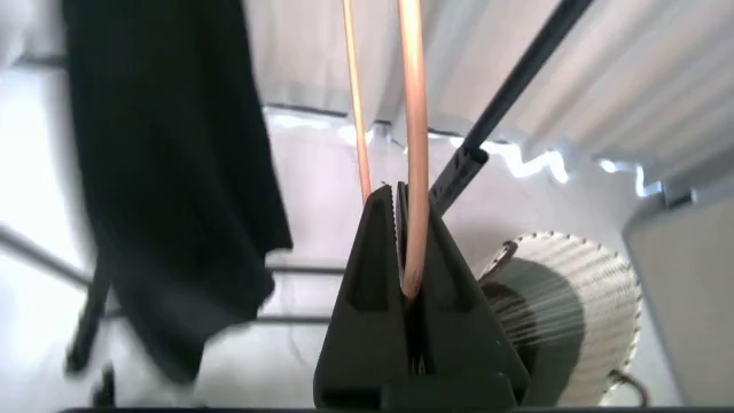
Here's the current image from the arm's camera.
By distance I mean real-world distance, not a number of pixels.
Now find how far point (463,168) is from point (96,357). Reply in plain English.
Straight line: 38.7 in.
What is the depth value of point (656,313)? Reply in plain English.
Point (656,313) sits about 48.7 in away.
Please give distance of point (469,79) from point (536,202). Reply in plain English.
Straight line: 21.3 in.
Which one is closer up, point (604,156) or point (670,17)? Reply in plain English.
Point (670,17) is nearer the lens.
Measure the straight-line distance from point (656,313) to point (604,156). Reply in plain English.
Looks like 24.4 in.
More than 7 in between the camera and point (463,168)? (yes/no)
yes
